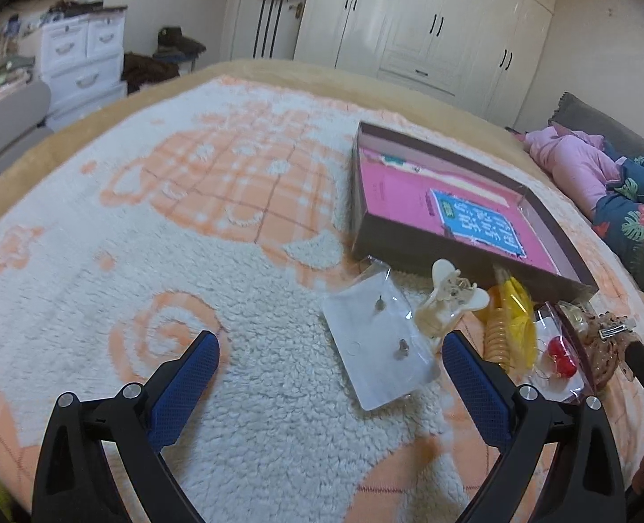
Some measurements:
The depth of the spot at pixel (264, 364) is 12.1cm.
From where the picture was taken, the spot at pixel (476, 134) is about 77.6cm away.
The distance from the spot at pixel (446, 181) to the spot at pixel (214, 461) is 38.3cm.
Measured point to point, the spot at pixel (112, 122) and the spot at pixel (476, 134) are 101.7cm apart.
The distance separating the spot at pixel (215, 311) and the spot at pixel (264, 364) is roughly 3.9cm.
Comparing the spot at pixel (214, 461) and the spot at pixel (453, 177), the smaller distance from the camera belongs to the spot at pixel (214, 461).
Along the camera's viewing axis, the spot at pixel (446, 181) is 33.7cm out.
